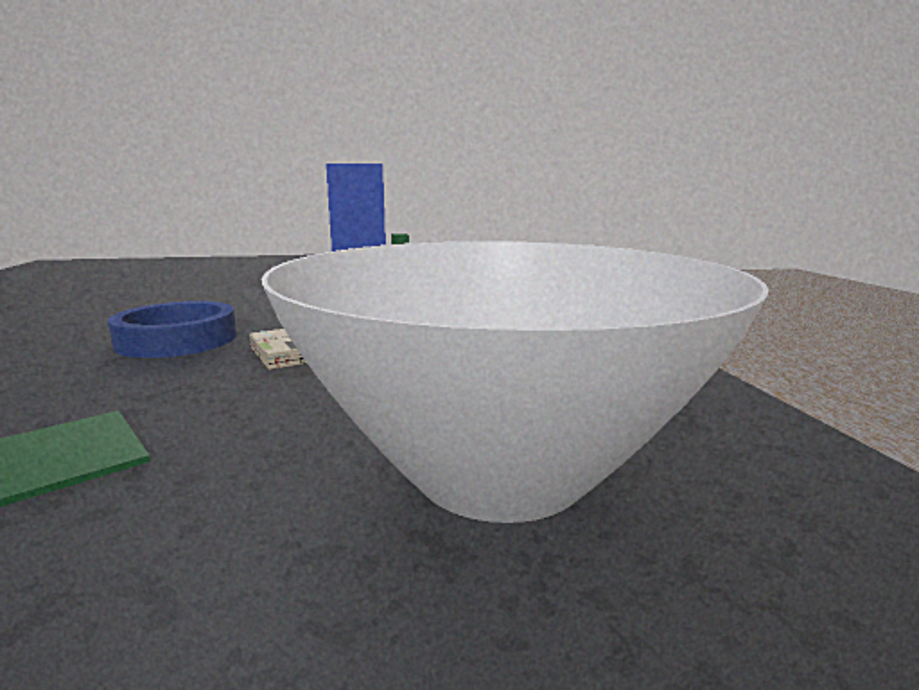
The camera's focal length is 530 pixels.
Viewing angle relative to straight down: 73°
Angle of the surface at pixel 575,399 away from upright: 26°
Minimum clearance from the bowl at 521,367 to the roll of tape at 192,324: 20.7 cm
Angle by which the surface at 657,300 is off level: 65°
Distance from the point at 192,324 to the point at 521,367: 36.2 cm
